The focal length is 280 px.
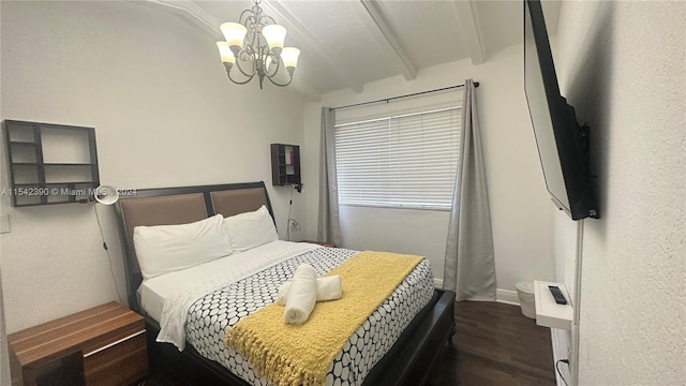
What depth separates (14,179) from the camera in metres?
1.79

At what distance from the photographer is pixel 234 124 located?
324 centimetres

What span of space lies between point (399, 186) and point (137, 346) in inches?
114

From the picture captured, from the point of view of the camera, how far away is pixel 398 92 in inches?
135

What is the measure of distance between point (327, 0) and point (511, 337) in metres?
3.22

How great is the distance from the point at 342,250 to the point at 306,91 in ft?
7.50

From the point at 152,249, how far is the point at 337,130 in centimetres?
260

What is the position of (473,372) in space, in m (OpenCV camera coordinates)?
(0.91, 1.26, 1.96)

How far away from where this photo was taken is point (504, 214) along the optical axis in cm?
292

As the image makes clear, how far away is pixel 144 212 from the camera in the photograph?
2348 millimetres

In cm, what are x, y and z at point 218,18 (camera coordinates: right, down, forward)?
(-123, -171, 275)

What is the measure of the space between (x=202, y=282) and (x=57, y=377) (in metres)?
1.06

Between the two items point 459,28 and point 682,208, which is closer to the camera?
point 682,208

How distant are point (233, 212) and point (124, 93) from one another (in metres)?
1.41

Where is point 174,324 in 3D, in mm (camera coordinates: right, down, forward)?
(-1031, 802, 1710)

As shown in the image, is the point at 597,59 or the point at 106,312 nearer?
the point at 597,59

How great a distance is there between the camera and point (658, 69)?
1.67 feet

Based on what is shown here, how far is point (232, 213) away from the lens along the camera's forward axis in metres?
3.03

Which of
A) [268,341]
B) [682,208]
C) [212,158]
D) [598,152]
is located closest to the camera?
[682,208]

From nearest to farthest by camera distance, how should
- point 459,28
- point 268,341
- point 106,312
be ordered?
point 268,341 < point 106,312 < point 459,28

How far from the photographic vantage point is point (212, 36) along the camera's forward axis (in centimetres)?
298

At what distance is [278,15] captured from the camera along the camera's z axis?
2.53 metres

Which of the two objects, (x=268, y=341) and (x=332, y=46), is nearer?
(x=268, y=341)
